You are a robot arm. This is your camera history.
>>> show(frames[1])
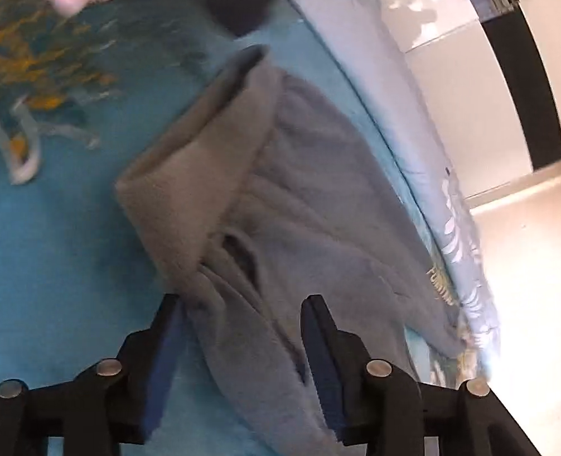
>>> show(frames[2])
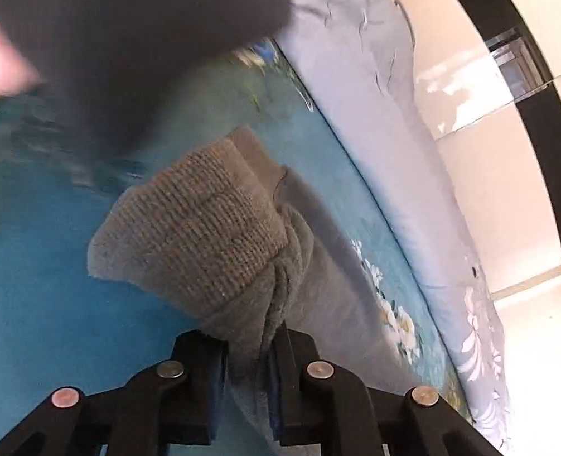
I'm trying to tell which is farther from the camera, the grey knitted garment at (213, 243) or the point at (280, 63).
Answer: the point at (280, 63)
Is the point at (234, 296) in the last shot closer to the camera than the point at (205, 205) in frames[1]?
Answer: yes
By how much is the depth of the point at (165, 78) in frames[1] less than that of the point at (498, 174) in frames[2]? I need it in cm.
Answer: 136.6 centimetres
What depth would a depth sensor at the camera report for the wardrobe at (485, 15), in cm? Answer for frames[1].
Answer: 308.8 centimetres
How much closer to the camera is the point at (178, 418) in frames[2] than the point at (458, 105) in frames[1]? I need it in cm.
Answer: 166.8 centimetres
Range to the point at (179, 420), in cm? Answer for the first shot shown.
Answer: 14.5 centimetres
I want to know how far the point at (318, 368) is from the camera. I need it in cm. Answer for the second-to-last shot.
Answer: 9.6 centimetres
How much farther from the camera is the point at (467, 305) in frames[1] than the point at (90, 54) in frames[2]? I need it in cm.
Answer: 84.5 centimetres
